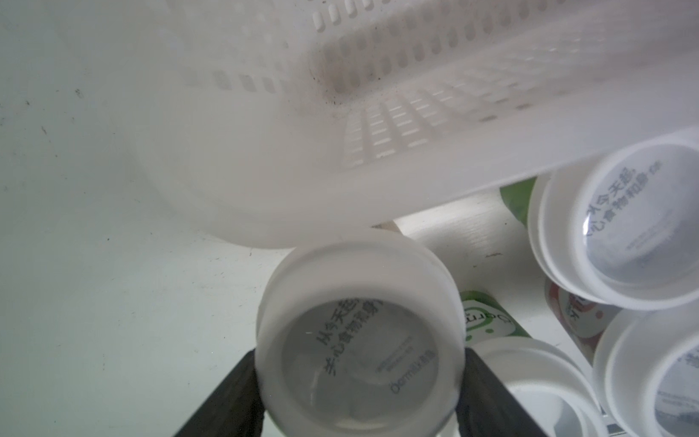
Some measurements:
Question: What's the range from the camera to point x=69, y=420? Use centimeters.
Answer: The camera sees point x=69, y=420 at a depth of 25.7 cm.

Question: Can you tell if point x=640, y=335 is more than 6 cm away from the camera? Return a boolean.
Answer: true

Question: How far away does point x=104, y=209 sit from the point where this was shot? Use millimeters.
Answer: Along the camera's viewing axis, point x=104, y=209 is 202 mm out.

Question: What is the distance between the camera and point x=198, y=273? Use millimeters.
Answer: The depth of point x=198, y=273 is 208 mm.

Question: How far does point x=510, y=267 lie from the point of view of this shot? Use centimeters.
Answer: The estimated depth of point x=510, y=267 from the camera is 18.2 cm.

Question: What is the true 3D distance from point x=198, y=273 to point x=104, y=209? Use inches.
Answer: Point x=198, y=273 and point x=104, y=209 sit about 2.9 in from each other.

